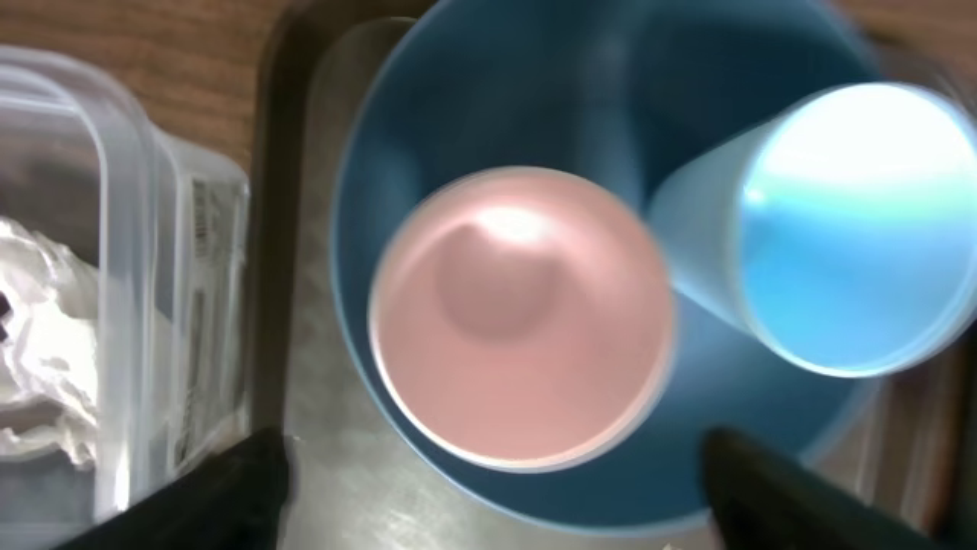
Prompt: Should a planner that only sees the left half of the picture be able to grasp the light blue cup at (815,219)?
Response: No.

Prompt: If this photo were flipped horizontally, left to right, would the pink cup at (486,350) be on the right or left side of the light blue cup at (815,219)?
Response: Right.

Prompt: If you read the image row by row starting at the bottom edge, which of the pink cup at (486,350) or the light blue cup at (815,219) comes up first?
Response: The pink cup.

